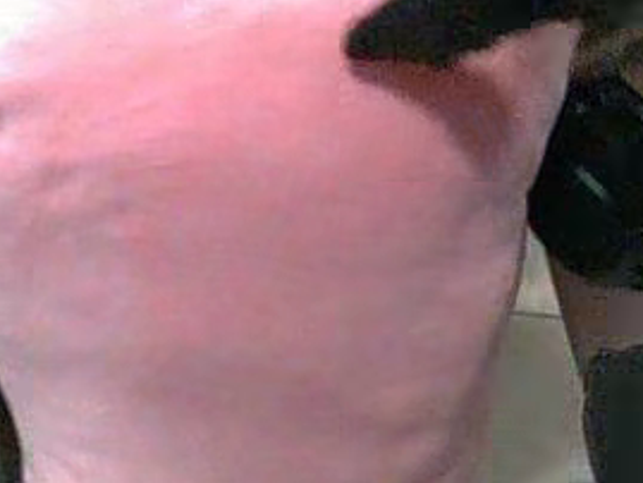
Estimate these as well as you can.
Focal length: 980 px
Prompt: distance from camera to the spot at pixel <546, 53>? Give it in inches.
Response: 14.2 inches

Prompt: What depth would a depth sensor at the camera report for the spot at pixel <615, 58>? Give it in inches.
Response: 16.6 inches

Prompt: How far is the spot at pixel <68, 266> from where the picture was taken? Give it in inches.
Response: 15.0 inches

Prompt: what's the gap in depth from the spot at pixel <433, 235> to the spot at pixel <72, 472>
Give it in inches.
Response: 3.4 inches

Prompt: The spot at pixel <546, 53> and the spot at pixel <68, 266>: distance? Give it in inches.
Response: 7.7 inches

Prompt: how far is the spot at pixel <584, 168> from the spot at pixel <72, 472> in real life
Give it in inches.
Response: 11.1 inches

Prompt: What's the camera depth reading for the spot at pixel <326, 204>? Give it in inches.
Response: 14.6 inches

